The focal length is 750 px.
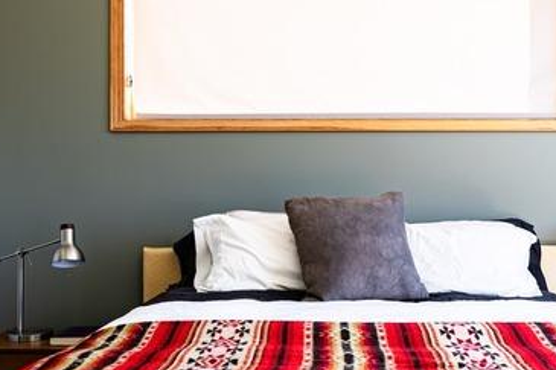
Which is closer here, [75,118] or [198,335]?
[198,335]

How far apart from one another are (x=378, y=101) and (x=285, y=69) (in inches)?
19.0

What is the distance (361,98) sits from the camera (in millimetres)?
3649

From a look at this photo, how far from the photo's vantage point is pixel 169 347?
2172mm

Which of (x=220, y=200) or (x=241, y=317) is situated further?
(x=220, y=200)

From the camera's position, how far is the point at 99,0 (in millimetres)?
3762

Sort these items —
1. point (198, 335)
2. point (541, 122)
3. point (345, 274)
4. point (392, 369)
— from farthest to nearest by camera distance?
point (541, 122), point (345, 274), point (198, 335), point (392, 369)

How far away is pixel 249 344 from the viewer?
215 cm

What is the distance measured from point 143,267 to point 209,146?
2.12ft

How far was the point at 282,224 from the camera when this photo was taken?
3.24m

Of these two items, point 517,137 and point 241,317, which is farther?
point 517,137

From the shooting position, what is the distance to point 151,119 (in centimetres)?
376

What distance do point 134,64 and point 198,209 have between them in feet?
2.55

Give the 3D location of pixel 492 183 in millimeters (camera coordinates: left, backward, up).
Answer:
(-1044, -3539, 7)

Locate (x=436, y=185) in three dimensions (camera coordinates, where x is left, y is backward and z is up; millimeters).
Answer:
(-771, -3573, 0)

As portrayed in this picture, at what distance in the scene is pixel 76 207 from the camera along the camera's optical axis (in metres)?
3.79

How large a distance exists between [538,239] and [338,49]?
4.38 feet

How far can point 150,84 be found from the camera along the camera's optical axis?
12.4 ft

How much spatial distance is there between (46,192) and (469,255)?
2.07 meters

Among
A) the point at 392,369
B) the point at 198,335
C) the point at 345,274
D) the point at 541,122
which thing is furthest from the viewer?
the point at 541,122

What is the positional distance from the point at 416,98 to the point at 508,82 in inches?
18.0

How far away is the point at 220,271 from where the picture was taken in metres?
3.15

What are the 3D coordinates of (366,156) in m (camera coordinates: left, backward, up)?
(-0.43, -3.62, 0.14)
